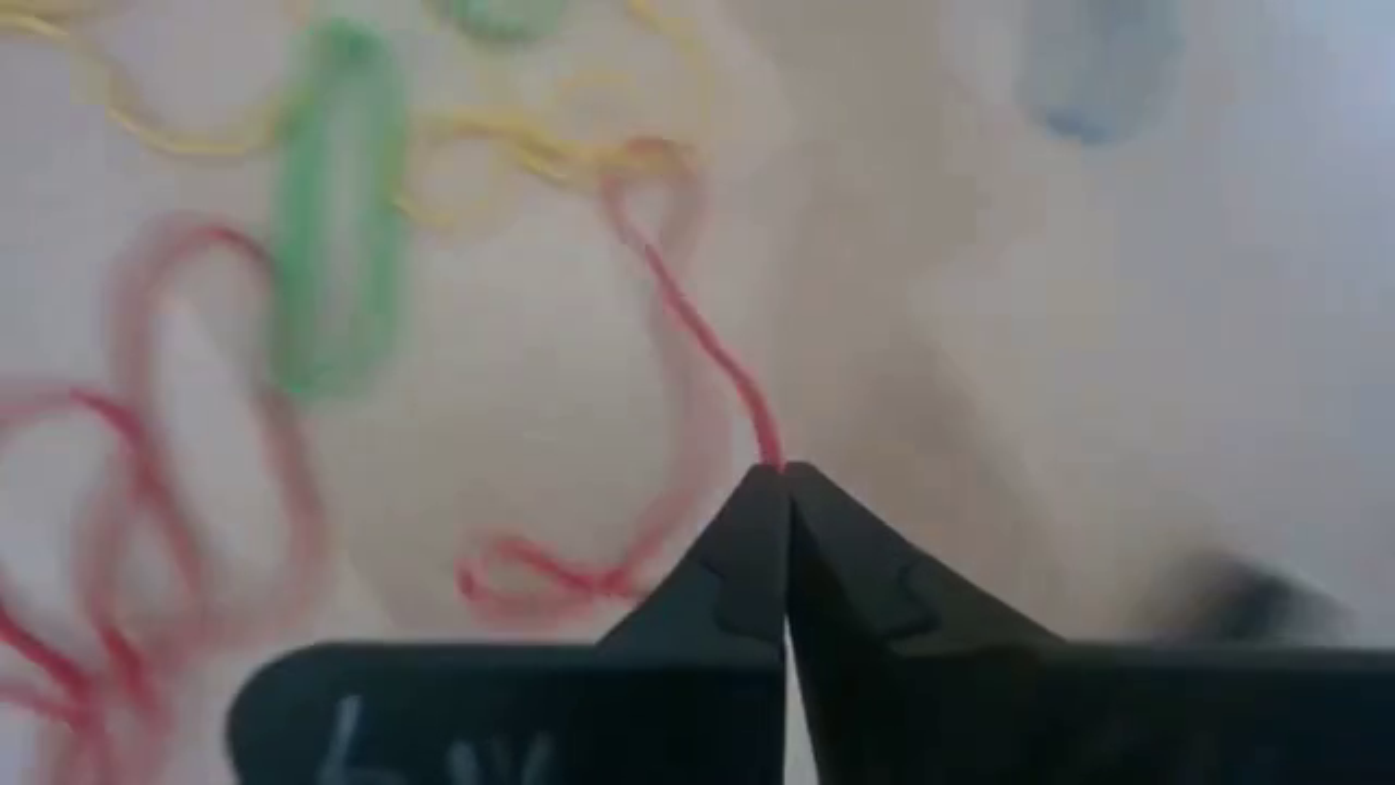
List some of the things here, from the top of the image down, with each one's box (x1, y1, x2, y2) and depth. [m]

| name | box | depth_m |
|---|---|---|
| yellow string | [395, 0, 717, 231] | 0.154 |
| yellow string | [0, 11, 283, 157] | 0.140 |
| green rubber band | [270, 20, 408, 399] | 0.148 |

